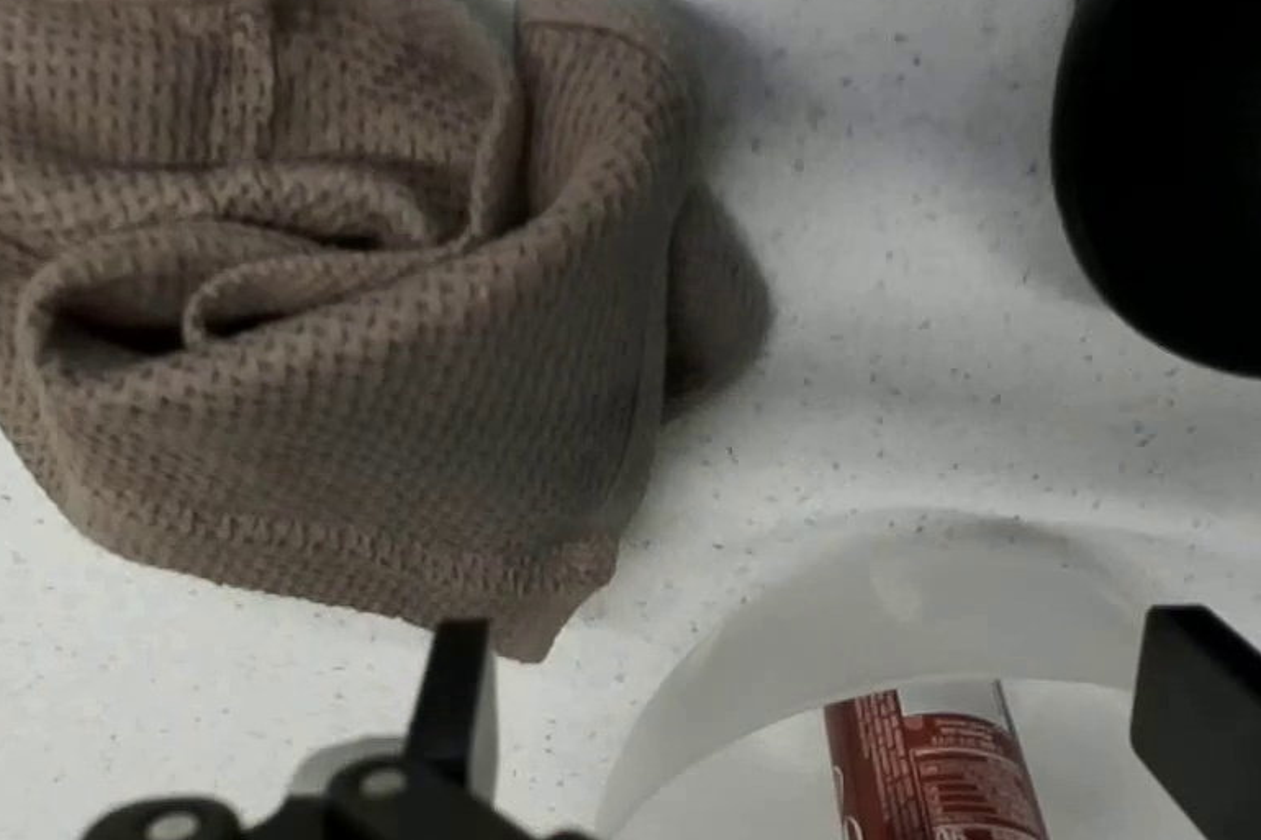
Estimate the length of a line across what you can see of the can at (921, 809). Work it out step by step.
Actual span ≈ 5.5 cm
Edge pixels: (841, 823), (1034, 790)
Apparent span = √((1034 - 841)² + (823 - 790)²) = 196 px
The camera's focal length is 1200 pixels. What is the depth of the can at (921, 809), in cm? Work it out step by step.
Distance = focal length · actual span / apparent span = 1200 · 5.5 / 196 = 33.7 cm
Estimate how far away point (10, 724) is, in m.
0.421
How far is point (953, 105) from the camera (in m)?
0.270
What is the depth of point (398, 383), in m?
0.222
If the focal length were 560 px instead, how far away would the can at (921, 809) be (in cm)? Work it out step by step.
Distance = focal length · actual span / apparent span = 560 · 5.5 / 196 = 15.7 cm
